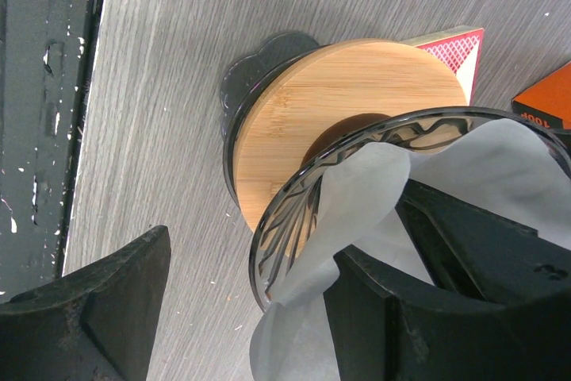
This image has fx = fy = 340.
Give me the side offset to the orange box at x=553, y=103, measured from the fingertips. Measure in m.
0.229 meters to the right
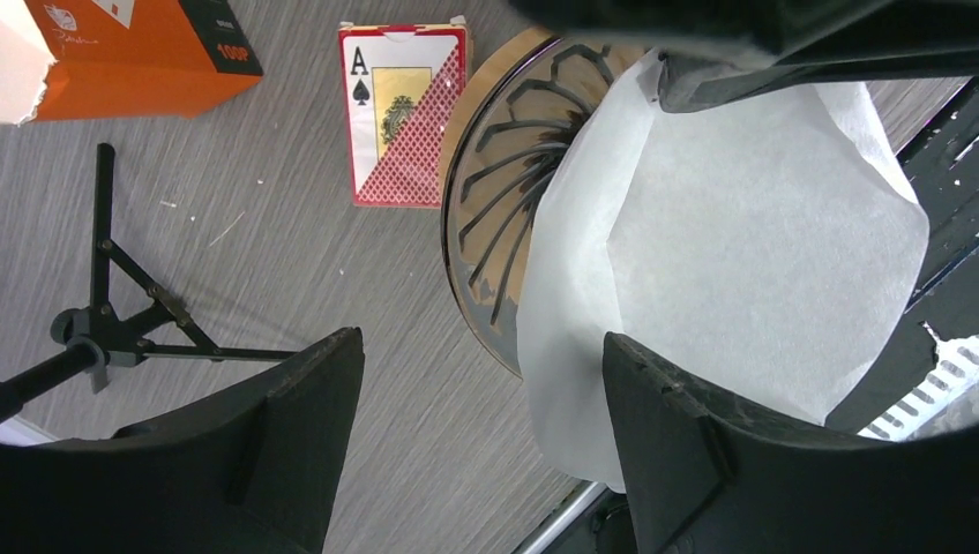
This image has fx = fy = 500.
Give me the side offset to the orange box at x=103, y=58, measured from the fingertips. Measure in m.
0.138 meters to the left
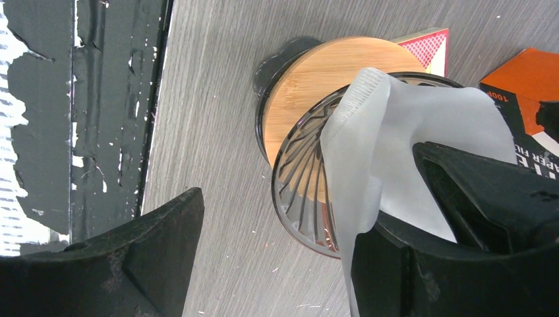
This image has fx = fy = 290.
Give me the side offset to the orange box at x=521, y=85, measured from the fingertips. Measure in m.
0.231 meters to the right
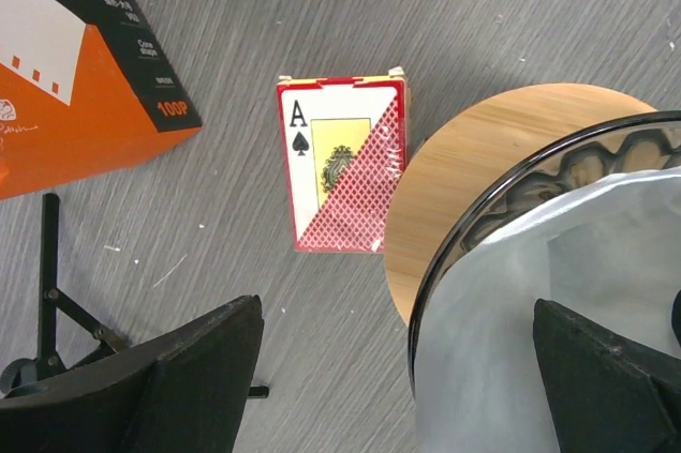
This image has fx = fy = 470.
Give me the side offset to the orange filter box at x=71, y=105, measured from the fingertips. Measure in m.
0.127 meters to the left
